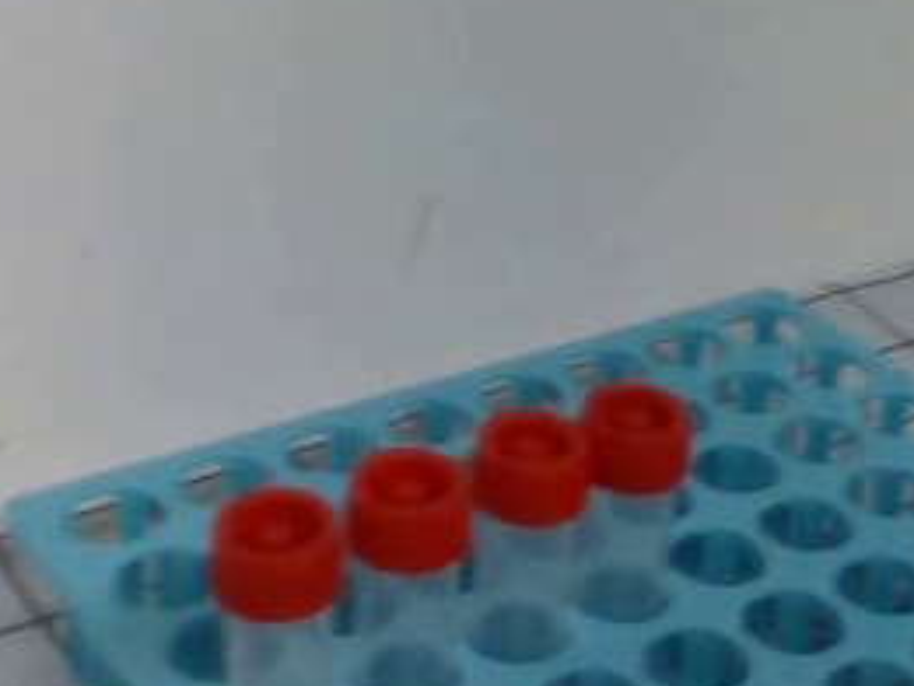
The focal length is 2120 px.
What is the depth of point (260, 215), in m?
0.689
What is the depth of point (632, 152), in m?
0.769
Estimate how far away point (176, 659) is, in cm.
55.5
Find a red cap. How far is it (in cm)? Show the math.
Location: (278, 540)
Edge pixels: (276, 488), (276, 621)
Span in the image = 621 - 488 = 133 px
Real span: about 3.2 cm
Distance from the camera = focal length * real span / span in the image = 2120 * 3.2 / 133 = 51.0 cm
